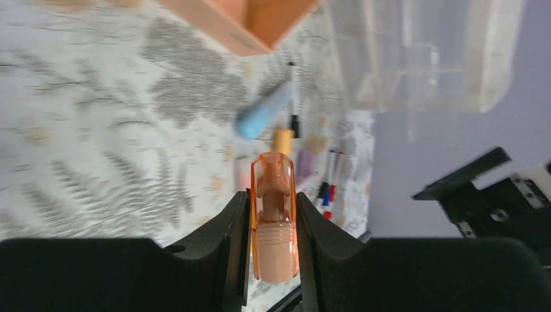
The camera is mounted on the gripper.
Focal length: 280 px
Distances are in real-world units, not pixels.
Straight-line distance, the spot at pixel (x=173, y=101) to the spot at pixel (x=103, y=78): 0.057 meters.
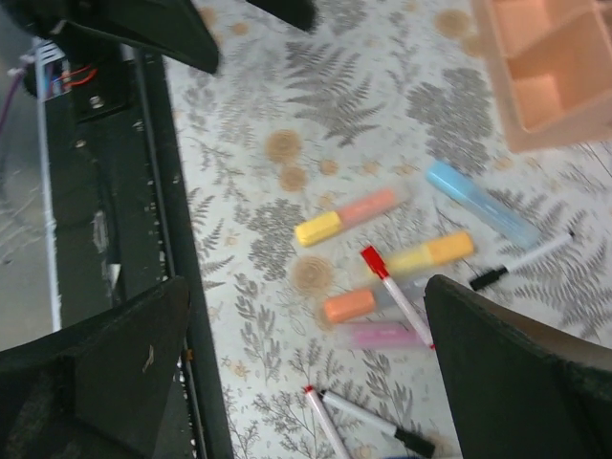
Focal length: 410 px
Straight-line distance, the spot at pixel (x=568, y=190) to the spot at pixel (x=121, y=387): 0.422 meters.
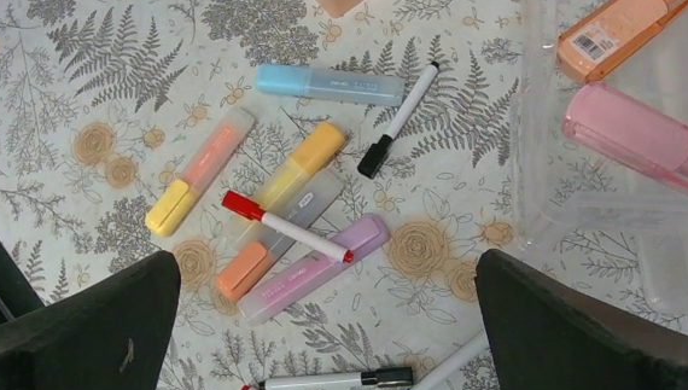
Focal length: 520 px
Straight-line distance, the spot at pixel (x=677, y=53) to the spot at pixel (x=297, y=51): 0.278 meters.
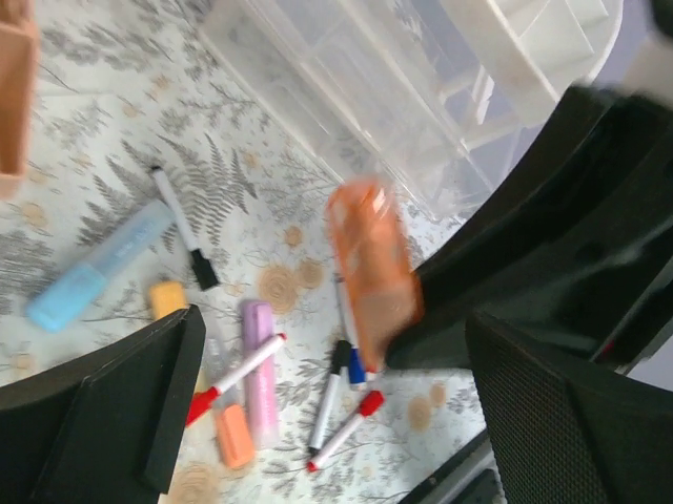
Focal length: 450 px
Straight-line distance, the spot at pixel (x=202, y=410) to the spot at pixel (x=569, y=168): 0.271 meters.
